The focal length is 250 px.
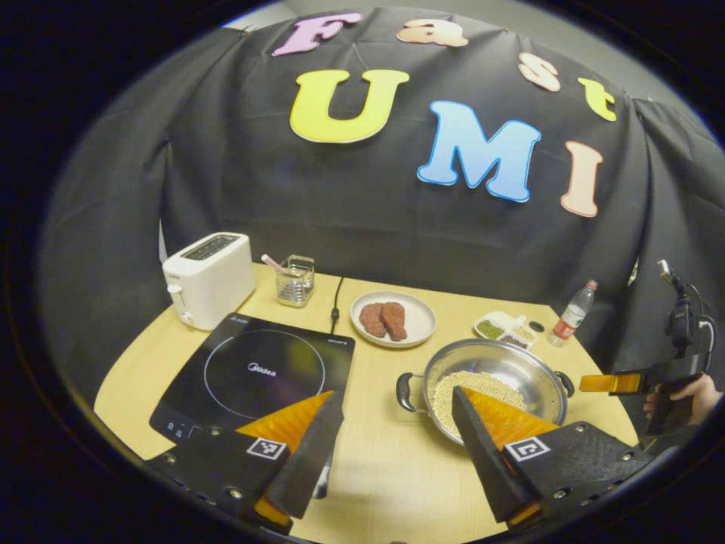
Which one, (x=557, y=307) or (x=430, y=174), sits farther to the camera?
(x=557, y=307)

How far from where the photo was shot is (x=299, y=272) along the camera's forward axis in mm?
631

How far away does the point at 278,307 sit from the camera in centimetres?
60.2

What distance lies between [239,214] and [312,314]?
0.487 m

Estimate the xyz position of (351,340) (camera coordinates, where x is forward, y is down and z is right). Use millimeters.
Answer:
(456, 151, -24)

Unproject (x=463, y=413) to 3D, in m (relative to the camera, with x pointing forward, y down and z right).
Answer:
(0.108, 0.094, 0.055)

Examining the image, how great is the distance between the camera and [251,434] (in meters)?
0.083

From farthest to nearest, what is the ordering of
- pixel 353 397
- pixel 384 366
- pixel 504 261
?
pixel 504 261
pixel 384 366
pixel 353 397

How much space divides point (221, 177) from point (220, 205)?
0.374ft

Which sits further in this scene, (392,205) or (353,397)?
(392,205)

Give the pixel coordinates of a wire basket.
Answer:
(295, 279)

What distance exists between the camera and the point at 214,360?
1.132 feet

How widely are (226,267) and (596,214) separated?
1.276 m

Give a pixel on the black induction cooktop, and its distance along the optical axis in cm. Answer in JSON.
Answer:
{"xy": [259, 370], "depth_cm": 34.8}

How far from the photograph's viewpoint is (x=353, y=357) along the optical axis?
47.3 centimetres

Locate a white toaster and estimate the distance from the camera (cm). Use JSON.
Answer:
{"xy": [208, 279], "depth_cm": 43.1}

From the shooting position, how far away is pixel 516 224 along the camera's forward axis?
679mm

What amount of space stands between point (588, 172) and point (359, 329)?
1.042m

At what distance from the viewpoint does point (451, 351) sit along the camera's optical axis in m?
0.418

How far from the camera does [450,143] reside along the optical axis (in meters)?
0.589
